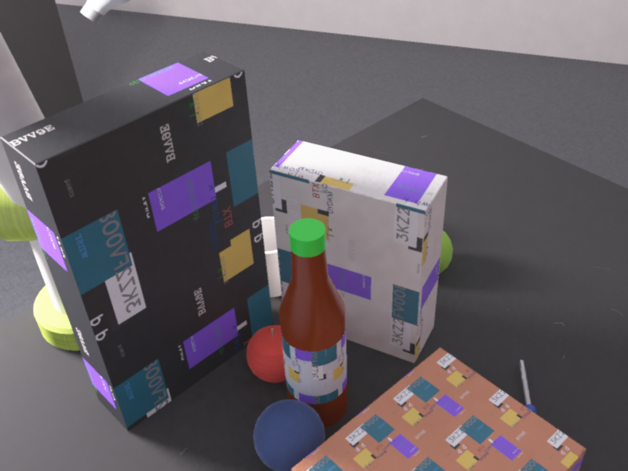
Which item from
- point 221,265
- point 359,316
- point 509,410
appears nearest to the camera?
point 509,410

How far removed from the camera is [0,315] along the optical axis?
2.04 m

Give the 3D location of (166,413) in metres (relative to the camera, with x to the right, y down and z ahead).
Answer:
(-0.152, 0.182, 0.730)

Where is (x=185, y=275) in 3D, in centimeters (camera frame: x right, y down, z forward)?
(-12.1, 3.7, 67.3)

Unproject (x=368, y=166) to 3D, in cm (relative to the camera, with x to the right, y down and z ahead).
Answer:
(5.3, -6.8, 69.4)

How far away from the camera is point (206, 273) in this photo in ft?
2.27

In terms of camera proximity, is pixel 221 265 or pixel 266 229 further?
pixel 266 229

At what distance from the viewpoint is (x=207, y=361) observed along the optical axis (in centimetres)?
75.6

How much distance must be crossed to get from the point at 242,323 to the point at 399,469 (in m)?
0.25

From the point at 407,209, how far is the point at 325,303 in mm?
115

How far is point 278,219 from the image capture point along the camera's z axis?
0.73 meters

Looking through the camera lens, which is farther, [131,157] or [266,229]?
[266,229]

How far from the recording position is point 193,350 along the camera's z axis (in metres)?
0.73

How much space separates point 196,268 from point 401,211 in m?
0.20

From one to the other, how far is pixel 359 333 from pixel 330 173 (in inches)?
7.64

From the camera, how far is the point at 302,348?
2.080ft

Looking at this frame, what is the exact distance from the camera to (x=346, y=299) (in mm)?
757

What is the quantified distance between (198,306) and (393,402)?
0.696ft

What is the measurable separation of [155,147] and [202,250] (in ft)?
0.43

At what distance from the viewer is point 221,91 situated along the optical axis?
1.983 feet

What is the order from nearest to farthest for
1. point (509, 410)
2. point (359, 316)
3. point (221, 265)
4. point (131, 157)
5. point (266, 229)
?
point (131, 157) < point (509, 410) < point (221, 265) < point (359, 316) < point (266, 229)

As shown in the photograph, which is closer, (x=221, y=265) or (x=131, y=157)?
(x=131, y=157)

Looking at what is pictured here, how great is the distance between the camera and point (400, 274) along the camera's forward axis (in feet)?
2.29
